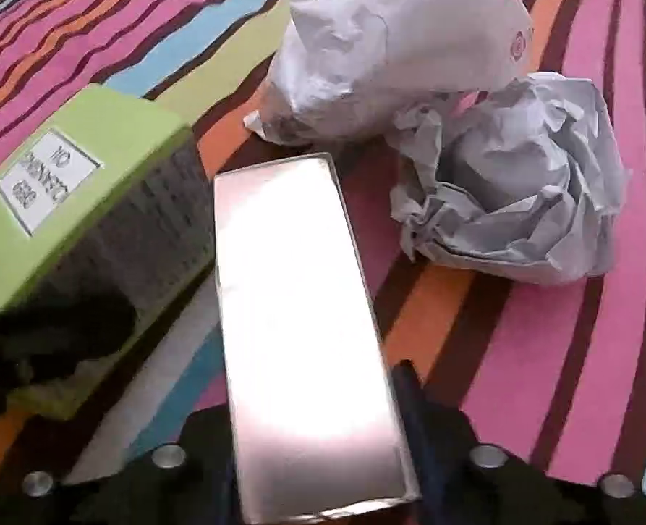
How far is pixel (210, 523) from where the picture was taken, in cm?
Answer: around 6.2 centimetres
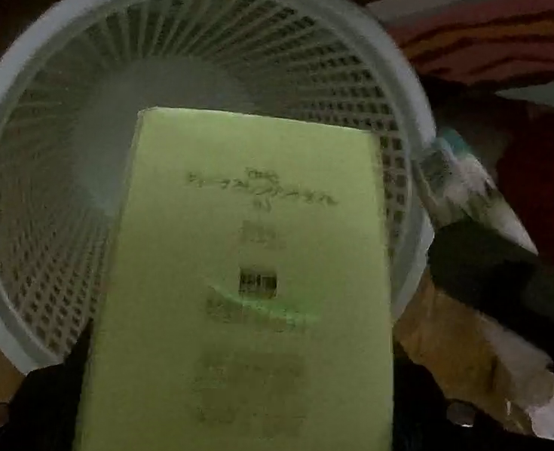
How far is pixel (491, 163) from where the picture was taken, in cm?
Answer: around 37.5 centimetres
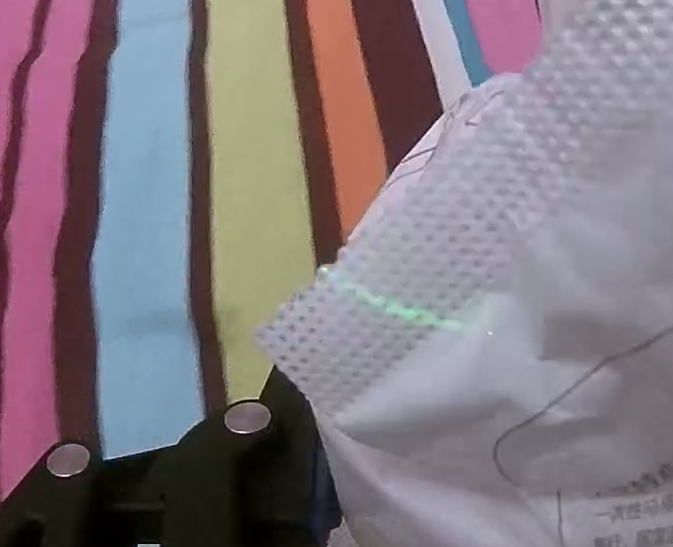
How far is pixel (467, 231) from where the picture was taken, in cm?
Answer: around 6.4 centimetres
